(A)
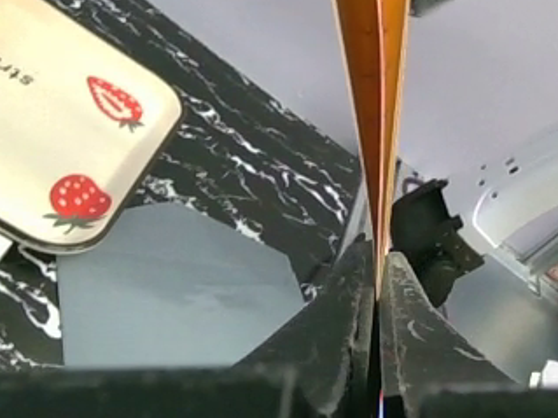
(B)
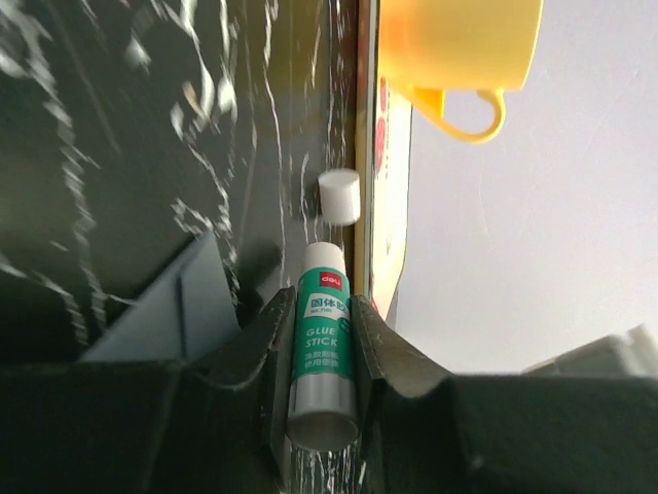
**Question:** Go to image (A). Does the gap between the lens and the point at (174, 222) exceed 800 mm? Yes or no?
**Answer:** no

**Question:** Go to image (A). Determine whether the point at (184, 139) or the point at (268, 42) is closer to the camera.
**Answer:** The point at (184, 139), by the look of it.

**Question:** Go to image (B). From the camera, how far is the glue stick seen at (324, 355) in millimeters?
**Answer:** It's roughly 110 mm from the lens.

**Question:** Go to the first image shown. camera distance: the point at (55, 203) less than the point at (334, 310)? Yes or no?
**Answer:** no

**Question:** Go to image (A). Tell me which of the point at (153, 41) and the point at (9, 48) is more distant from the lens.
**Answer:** It would be the point at (153, 41).

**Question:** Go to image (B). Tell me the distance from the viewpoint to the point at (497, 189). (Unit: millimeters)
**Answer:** Its depth is about 672 mm.

